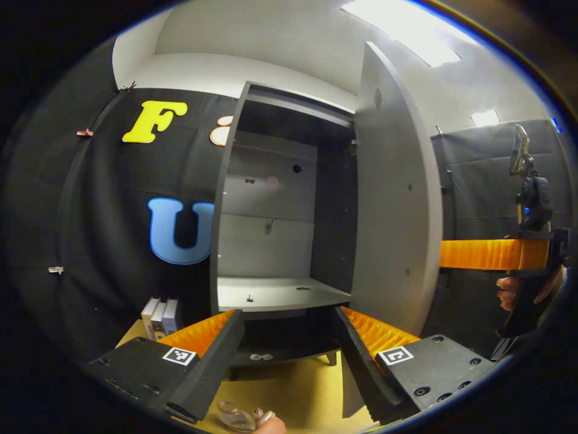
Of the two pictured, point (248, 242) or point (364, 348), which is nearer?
point (364, 348)

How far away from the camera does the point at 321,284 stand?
625 millimetres

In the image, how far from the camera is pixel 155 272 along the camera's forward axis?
2.072 ft

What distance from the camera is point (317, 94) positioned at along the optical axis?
1.188m

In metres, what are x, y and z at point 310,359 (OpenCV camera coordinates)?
(0.082, 0.595, 0.522)

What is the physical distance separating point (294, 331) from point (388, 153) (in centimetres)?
67.3

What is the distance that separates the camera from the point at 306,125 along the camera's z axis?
1.896 feet

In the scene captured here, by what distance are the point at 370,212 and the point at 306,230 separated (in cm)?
33.9

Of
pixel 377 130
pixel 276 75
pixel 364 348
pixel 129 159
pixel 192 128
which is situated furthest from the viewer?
pixel 276 75

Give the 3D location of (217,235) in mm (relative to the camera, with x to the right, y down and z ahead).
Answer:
(-138, 40, 353)

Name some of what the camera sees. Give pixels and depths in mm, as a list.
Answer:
- cabinet (277, 241): 708 mm

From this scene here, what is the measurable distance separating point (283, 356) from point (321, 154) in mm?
817

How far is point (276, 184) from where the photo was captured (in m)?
0.729

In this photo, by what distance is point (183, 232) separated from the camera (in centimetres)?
70.5

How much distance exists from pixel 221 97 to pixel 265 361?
1343 mm

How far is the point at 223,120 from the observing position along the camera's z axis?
85.0cm

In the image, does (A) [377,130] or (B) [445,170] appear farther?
(B) [445,170]

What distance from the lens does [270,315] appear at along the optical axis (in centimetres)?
64.6
